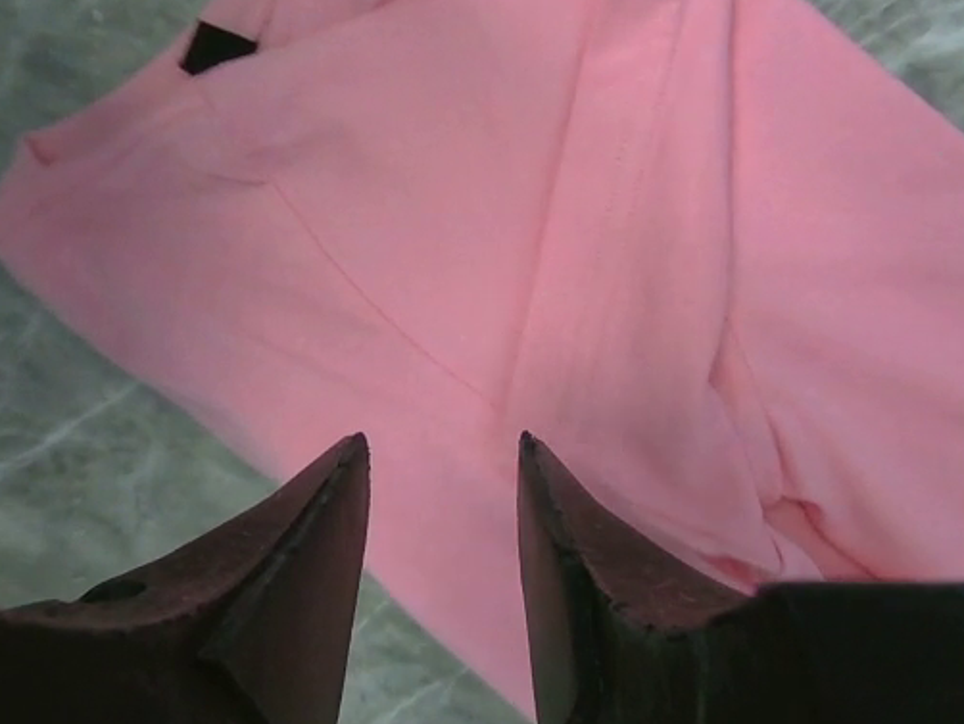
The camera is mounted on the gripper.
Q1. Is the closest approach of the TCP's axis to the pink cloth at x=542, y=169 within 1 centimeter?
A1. no

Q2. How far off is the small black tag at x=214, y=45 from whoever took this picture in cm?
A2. 22.8 centimeters

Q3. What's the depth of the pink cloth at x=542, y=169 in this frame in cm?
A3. 21.7 centimeters

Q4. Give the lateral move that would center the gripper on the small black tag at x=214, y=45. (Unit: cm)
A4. 7.2 centimeters left

